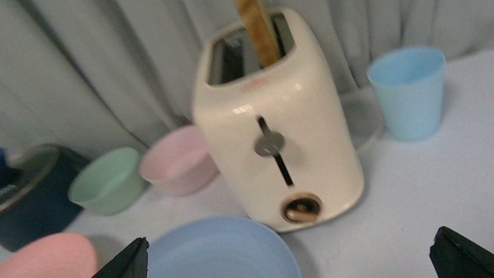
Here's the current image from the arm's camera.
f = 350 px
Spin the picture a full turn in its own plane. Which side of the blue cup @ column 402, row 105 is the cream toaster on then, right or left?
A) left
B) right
A
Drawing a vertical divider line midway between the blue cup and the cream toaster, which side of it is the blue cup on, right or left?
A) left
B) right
B
